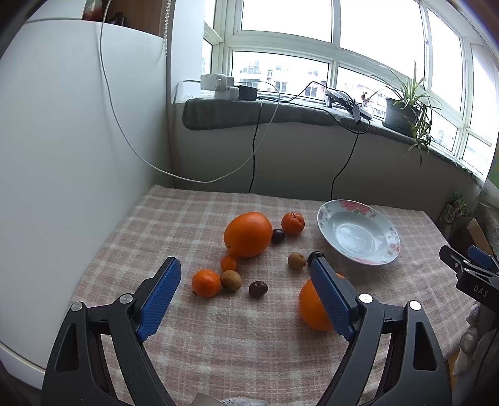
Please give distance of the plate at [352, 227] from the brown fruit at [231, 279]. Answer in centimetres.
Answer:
26.7 cm.
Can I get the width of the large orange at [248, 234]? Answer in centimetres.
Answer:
7.5 cm.
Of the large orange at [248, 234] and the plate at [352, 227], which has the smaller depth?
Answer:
The large orange.
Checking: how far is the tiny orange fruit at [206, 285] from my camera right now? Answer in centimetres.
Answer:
21.6 cm.
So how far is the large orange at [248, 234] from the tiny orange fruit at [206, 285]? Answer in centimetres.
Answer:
9.0 cm.
